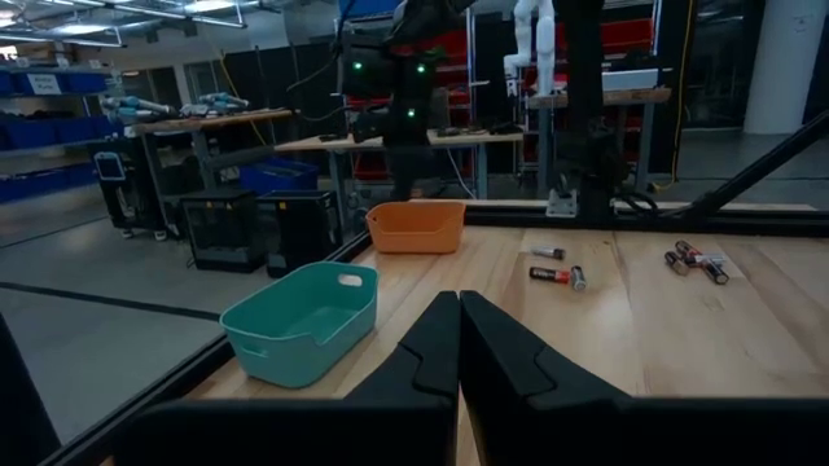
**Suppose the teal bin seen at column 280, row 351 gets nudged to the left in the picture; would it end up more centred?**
No.

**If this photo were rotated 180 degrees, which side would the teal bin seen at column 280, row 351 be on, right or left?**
Right.

